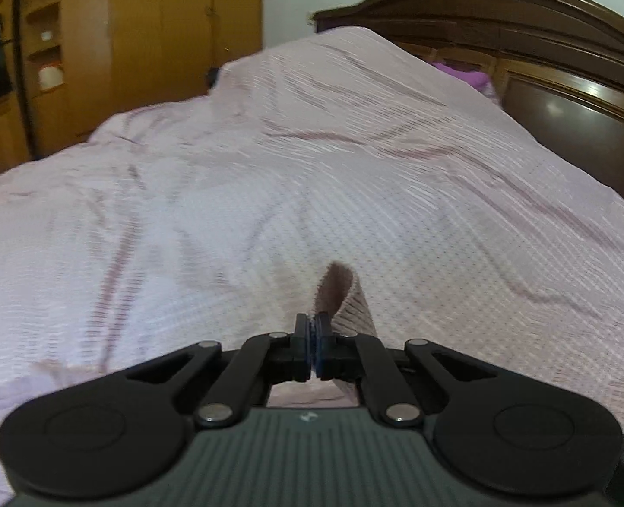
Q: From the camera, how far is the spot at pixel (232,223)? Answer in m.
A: 0.457 metres
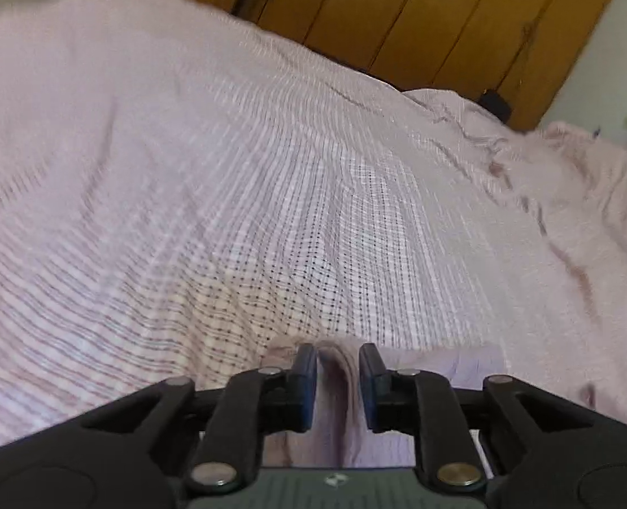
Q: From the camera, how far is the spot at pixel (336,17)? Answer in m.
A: 2.273 metres
